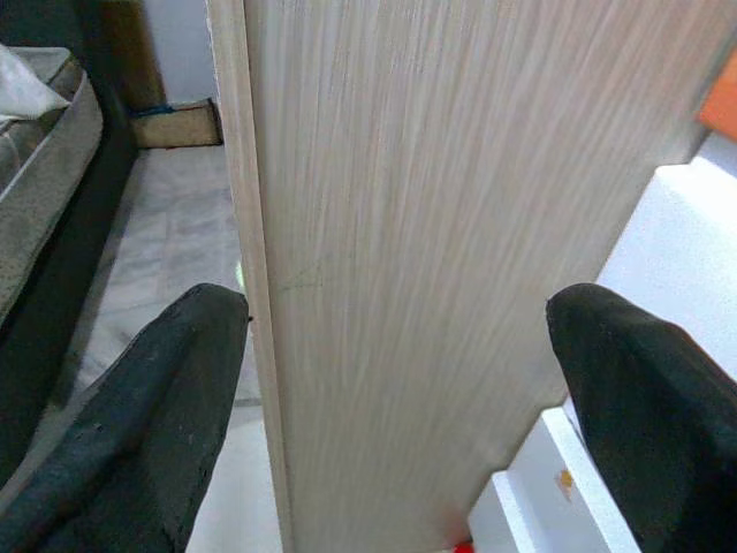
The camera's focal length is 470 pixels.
depth at point [109, 301]:
1.13 meters
depth at point [422, 72]:
0.20 meters
depth at point [496, 471]:
0.53 meters
depth at point [514, 497]:
0.51 meters
depth at point [614, 98]:
0.22 meters
depth at point [27, 125]:
0.96 meters
